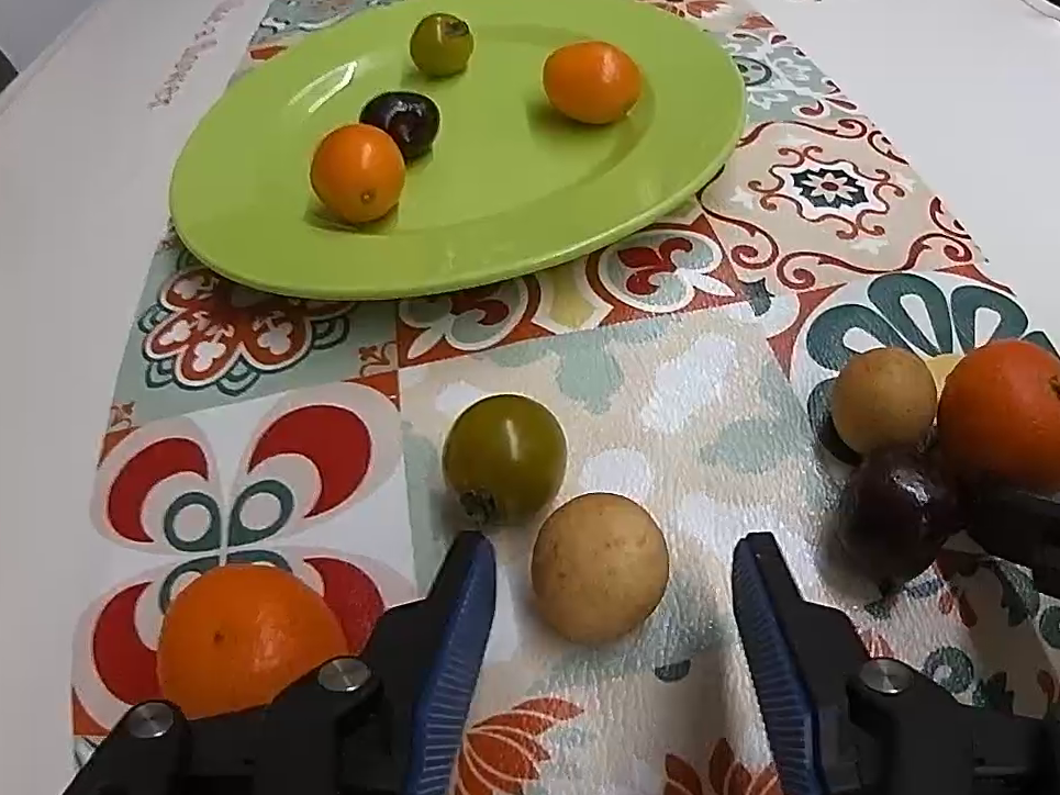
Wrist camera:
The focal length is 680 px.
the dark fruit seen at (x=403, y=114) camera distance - 21.1 centimetres
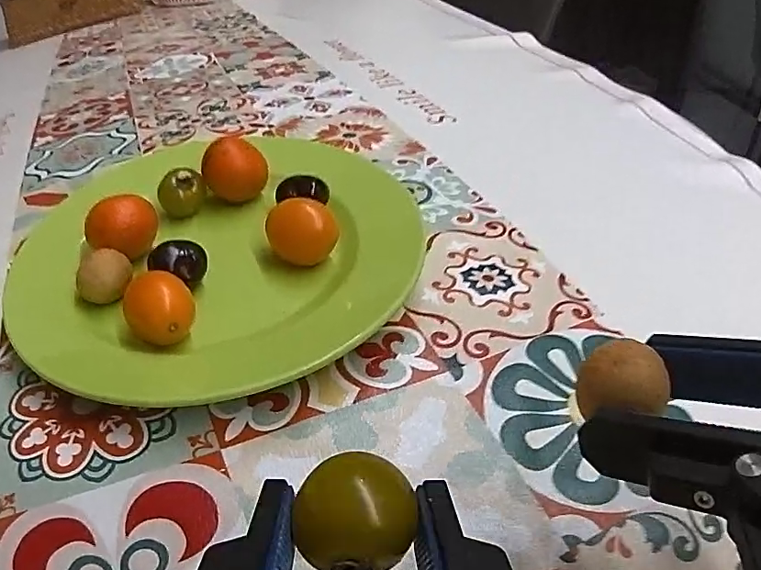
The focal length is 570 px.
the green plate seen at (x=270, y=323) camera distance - 24.9 centimetres
